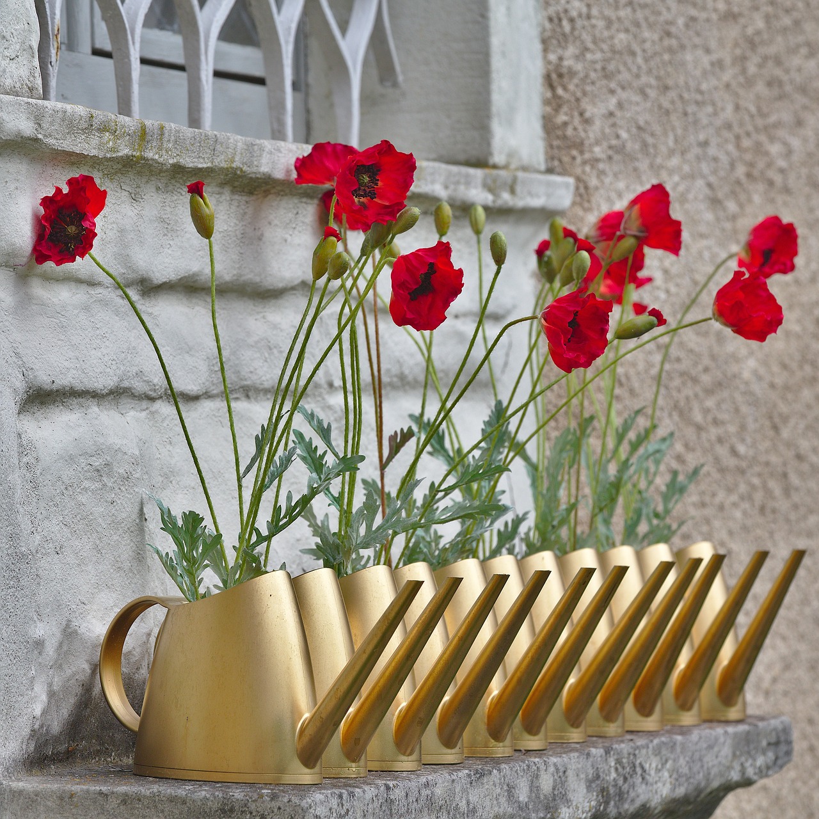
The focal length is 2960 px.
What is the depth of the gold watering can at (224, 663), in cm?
245.8
